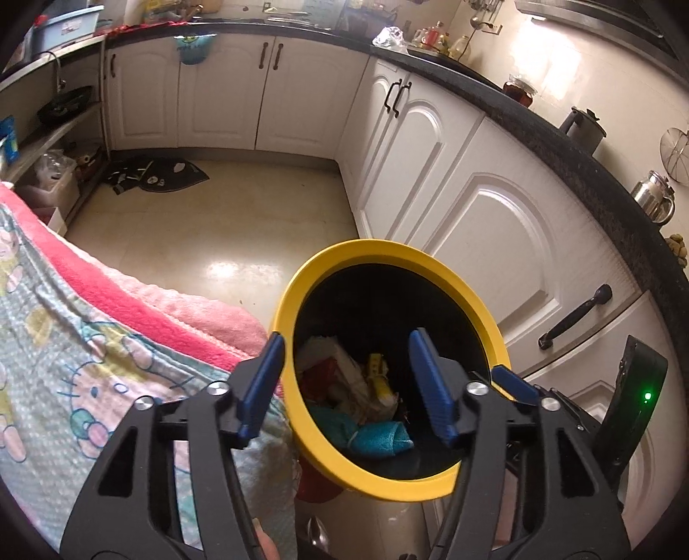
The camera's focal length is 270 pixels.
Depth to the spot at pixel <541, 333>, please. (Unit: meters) Approximately 0.277 meters.
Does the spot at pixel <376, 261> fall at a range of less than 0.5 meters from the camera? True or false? True.
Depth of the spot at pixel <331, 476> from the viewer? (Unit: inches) Approximately 5.6 inches.
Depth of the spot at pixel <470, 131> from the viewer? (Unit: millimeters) Approximately 413 millimeters.
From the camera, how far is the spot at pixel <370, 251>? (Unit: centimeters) Approximately 28.8 centimeters.
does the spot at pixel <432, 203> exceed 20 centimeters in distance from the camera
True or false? True.
